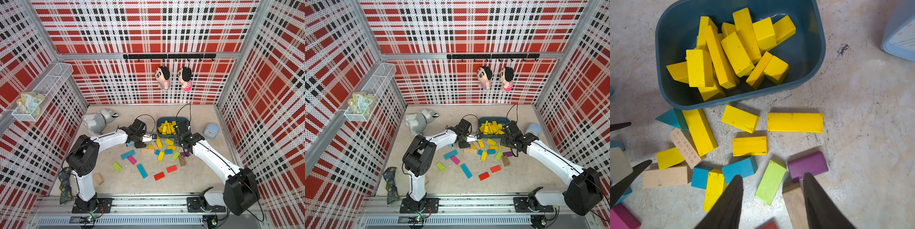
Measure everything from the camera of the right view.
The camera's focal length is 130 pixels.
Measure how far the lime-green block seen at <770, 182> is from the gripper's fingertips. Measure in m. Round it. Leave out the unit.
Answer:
0.13
